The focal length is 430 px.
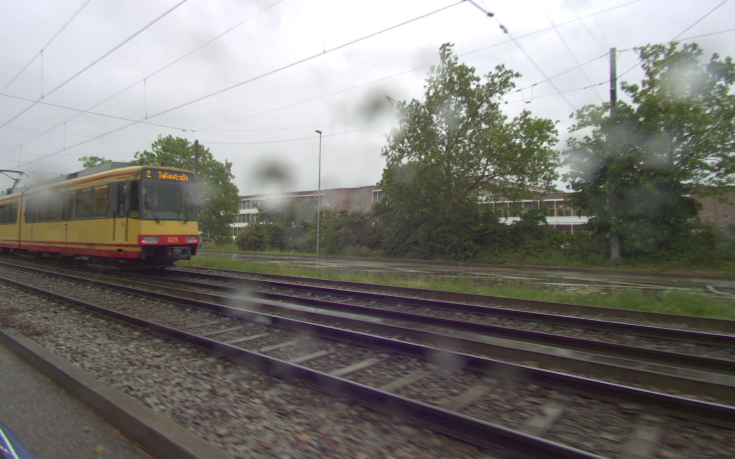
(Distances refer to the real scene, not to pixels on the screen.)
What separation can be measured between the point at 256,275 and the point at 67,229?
27.9ft

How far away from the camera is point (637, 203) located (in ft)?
77.6

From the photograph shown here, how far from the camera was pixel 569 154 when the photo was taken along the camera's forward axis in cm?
2880

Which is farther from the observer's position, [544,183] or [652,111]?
[544,183]

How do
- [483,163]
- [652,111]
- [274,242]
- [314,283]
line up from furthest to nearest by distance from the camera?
[274,242] → [483,163] → [652,111] → [314,283]

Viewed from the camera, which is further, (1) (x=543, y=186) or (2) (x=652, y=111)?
(1) (x=543, y=186)

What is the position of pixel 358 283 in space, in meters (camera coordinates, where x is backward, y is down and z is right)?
(-12.00, 1.46, -0.26)

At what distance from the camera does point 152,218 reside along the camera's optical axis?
12.6m

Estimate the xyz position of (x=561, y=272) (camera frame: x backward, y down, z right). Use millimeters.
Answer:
(-24902, 2340, 10816)

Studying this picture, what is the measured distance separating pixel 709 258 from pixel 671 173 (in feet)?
14.6

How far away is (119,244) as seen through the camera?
13.2 meters

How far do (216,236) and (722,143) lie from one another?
78.0ft

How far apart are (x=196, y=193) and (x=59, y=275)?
20.4ft

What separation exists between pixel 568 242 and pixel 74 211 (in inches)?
1046

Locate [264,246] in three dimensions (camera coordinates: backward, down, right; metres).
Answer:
(-42.82, 1.59, -10.28)

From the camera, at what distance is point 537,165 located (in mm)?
25263

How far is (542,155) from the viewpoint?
1040 inches

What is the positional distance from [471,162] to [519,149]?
5328mm

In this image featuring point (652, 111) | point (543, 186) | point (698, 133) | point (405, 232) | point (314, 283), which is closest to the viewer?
point (314, 283)

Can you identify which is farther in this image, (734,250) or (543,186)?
(543,186)

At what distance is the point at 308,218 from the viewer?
52.1 metres

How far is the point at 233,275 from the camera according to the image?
14.9 metres

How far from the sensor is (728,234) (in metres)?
24.5
